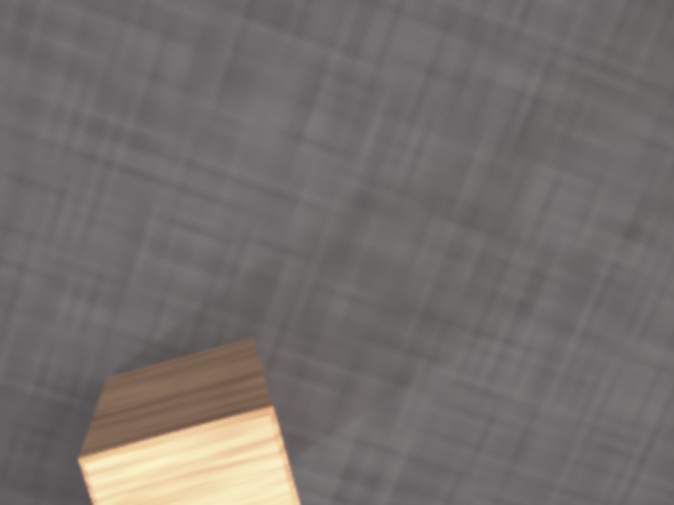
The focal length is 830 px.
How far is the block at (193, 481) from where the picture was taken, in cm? 16.2 centimetres
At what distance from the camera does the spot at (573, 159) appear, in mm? 229 millimetres
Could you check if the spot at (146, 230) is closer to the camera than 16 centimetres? no
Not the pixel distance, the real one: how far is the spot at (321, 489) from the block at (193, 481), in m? 0.075 metres
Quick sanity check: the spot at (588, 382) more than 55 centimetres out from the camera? no
